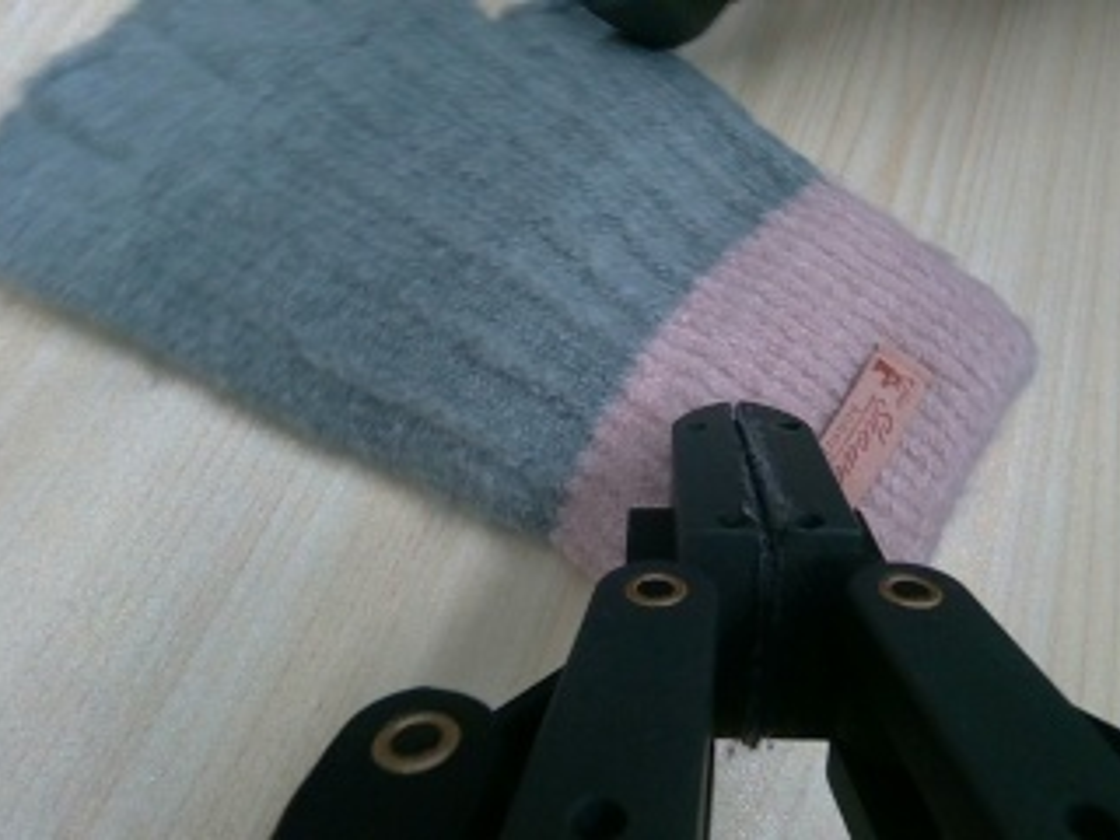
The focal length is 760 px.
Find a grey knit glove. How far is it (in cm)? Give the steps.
Location: (435, 218)
Endpoints: (92, 46), (959, 479)
Size in pixels = √((959 - 92)² + (479 - 46)²) = 969 px
True size ≈ 16.9 cm
Depth = focal length · true size / size in pixels = 760 · 16.9 / 969 = 13.3 cm
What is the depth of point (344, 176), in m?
0.130
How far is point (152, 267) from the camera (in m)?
0.117
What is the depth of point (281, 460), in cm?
11.2
